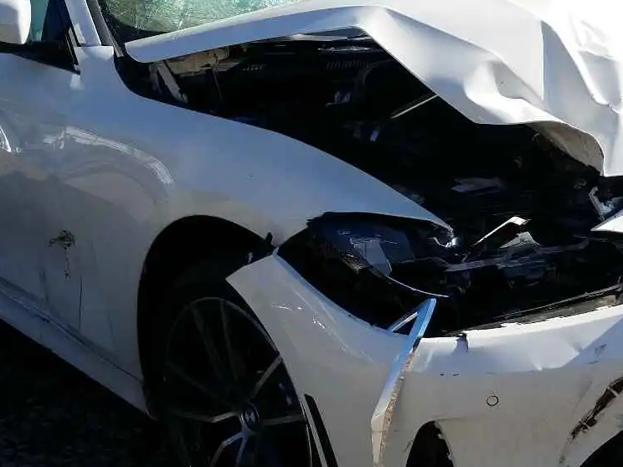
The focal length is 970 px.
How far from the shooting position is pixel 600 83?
2.25 m

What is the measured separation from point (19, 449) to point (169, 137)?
1.22 m

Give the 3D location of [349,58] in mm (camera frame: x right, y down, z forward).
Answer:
(113, -513, 2838)

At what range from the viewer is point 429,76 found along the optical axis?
6.87 ft

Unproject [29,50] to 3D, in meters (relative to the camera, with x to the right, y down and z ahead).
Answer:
(-0.85, -0.55, 2.99)

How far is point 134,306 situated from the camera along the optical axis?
2639 mm

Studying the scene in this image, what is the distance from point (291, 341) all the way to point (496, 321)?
433mm

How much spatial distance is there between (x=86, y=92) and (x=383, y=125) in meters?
0.88

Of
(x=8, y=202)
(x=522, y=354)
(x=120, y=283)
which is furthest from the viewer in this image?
(x=8, y=202)

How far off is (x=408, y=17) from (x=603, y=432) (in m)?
1.01

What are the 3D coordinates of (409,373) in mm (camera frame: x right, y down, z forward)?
(191, 272, 1868)

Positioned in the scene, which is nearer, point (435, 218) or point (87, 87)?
point (435, 218)

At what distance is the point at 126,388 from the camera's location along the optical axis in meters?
2.77

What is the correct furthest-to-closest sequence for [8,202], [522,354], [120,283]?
[8,202], [120,283], [522,354]

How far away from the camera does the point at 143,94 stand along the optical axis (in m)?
2.66

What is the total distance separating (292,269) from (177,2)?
52.2 inches

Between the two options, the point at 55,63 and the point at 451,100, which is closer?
the point at 451,100

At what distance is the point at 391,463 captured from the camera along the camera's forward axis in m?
1.93

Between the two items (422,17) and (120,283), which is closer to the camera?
(422,17)

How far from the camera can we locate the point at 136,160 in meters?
2.56

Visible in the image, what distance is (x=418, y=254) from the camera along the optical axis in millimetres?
2054

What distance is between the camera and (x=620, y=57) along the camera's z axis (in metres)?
2.34

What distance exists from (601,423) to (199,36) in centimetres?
137
